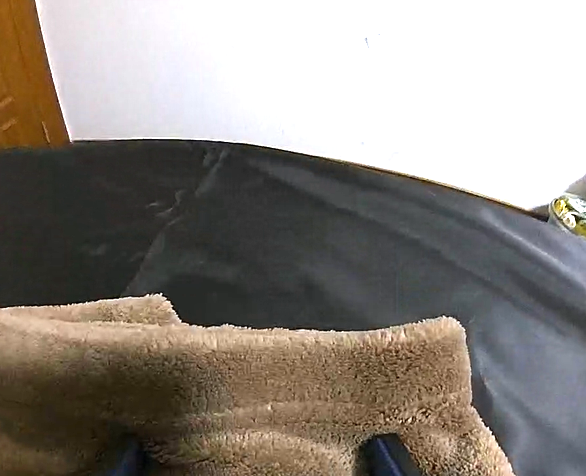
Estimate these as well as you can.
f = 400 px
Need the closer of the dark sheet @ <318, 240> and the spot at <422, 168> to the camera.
dark sheet @ <318, 240>
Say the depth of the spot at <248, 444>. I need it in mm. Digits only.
92
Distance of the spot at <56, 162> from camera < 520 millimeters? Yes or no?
yes
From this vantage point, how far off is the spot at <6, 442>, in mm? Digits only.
84
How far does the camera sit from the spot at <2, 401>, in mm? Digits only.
90
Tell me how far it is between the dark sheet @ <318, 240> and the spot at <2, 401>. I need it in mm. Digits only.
135
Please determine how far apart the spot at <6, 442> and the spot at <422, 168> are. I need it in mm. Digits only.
1532
